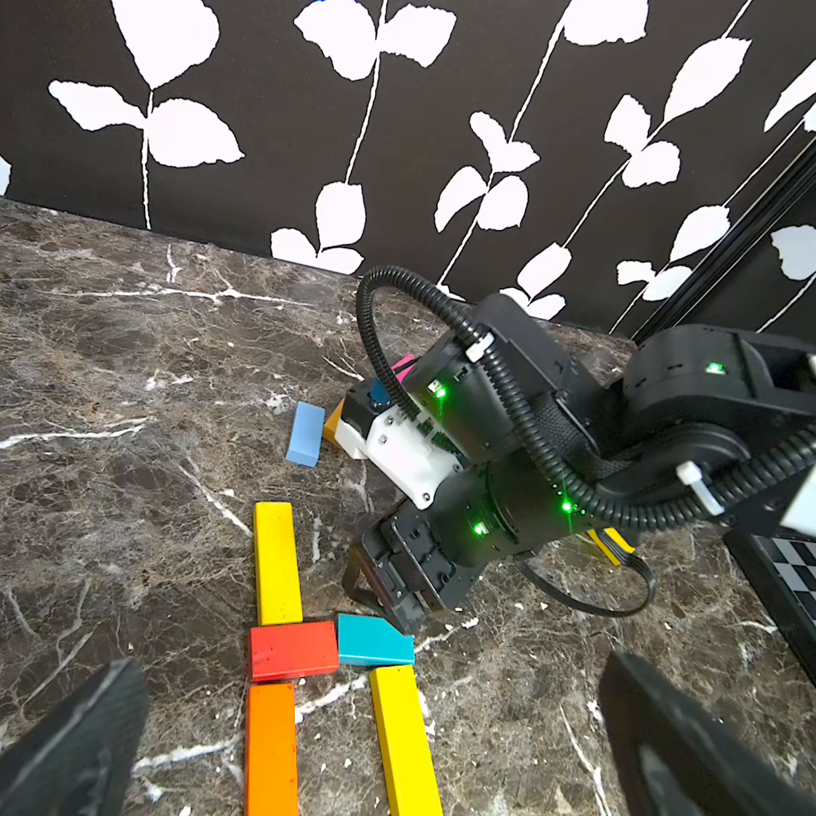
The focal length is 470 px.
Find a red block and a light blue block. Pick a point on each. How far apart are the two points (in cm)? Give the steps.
Red block: at (291, 650), depth ≈ 32.1 cm
Light blue block: at (371, 641), depth ≈ 34.3 cm
Offset across the image ≈ 5.5 cm
Depth offset = 34.3 − 32.1 = 2.2 cm
Straight-line distance = √(offset across the image² + depth offset²) = √(5.5² + 2.2²) = 5.9 cm
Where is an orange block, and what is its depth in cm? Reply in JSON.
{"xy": [273, 740], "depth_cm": 28.5}
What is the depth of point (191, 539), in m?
0.358
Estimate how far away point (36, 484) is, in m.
0.343
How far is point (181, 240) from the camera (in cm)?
58.9
